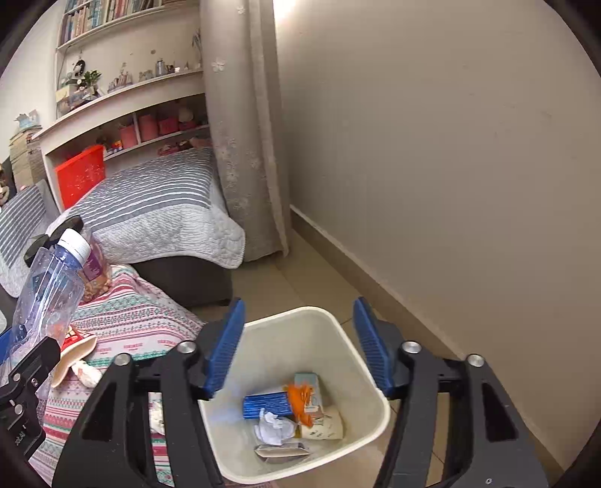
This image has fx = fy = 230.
The range offset of the grey striped bed near x=157, y=210 beyond the wall near x=450, y=188 is 75 mm.
The range offset of the curtain near x=244, y=150 beyond the orange peel near x=300, y=404 is 219 mm.
The range offset of the surface at x=284, y=60 beyond the white bin near x=338, y=330 is 326 mm.
The range offset of the surface at x=125, y=179 beyond the surface at x=299, y=438 is 217 mm.
The range offset of the surface at x=291, y=375 beyond the surface at x=158, y=321 is 118 mm.
The distance between the lens and the blue packet near x=265, y=405 is 385 mm.
The camera's distance to the surface at x=429, y=158 comes out to 370 mm.
Straight-line distance, the blue packet near x=265, y=405 to the orange peel near x=300, y=404: 81 mm.
